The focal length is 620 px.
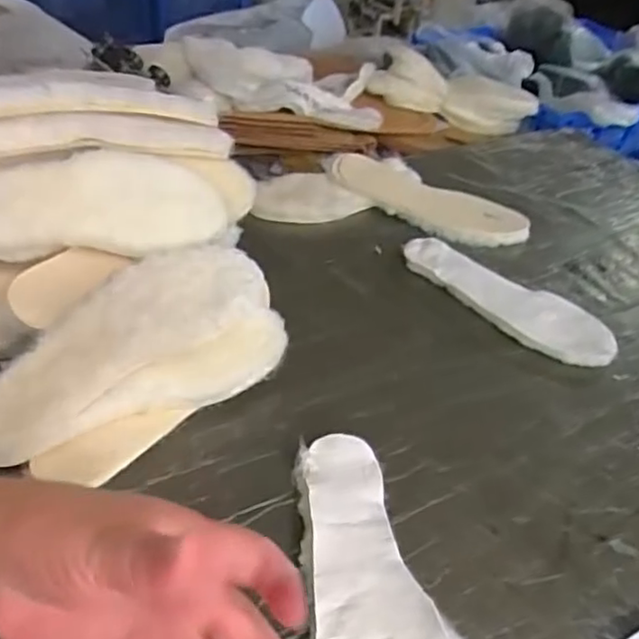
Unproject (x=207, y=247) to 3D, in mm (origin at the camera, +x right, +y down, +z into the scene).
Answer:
(-109, -69, 604)

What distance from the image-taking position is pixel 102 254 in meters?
0.588

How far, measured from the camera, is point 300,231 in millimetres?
826

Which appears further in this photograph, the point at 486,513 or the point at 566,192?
the point at 566,192

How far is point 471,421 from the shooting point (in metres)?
0.626

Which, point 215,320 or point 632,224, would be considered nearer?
point 215,320

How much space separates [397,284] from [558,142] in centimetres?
54.9

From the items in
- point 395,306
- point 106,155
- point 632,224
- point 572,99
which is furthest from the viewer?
point 572,99

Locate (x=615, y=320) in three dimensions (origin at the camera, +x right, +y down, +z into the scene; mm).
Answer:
(362, 2, 762)

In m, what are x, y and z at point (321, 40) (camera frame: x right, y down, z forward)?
(0.006, -0.722, 1.614)

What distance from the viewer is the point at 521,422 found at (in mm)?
629

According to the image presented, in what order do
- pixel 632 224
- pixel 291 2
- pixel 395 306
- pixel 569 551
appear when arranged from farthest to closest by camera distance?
1. pixel 291 2
2. pixel 632 224
3. pixel 395 306
4. pixel 569 551

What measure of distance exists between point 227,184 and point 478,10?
123.8cm

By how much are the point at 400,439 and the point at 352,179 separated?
1.369 feet

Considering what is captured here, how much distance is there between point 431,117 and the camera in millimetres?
1123

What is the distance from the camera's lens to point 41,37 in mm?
1387

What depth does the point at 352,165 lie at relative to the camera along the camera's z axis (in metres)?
0.880

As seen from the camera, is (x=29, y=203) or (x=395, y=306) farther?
(x=395, y=306)

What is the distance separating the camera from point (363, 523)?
0.507 metres

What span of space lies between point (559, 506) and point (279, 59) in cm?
91.9

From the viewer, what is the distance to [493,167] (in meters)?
1.029

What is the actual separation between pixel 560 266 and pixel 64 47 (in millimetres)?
1208

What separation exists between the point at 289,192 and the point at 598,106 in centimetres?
70.1
